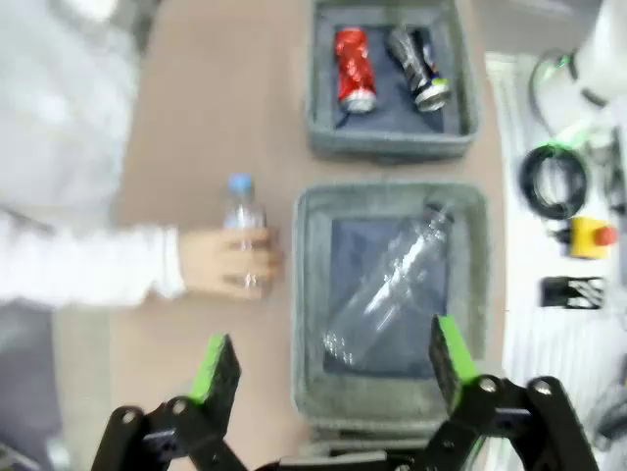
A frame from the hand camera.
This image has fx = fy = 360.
Query: Using depth, how far is the red can at <353, 69> from the point at <545, 415>? Roughly is fine.
Result: 47 centimeters
Query: Compare the depth of the point at <514, 296> and the red can at <353, 69>; which is closer to the camera?
Result: the red can at <353, 69>
Query: i need the depth for the point at <423, 56>
Roughly is fine.
Result: 44 centimeters
Query: The point at <269, 355> nearer to the lens than the point at <545, 415>? True or false?
Result: false
Query: How far away does the point at <505, 70> sit from the point where this was shot? Roughly is fine.
Result: 62 centimeters
Query: How far from the camera would you say the point at <418, 41> is? Roughly is fine.
Result: 45 centimeters
Query: How far away from the viewer does the point at <179, 109> sit? Roughly is fine.
Result: 53 centimeters
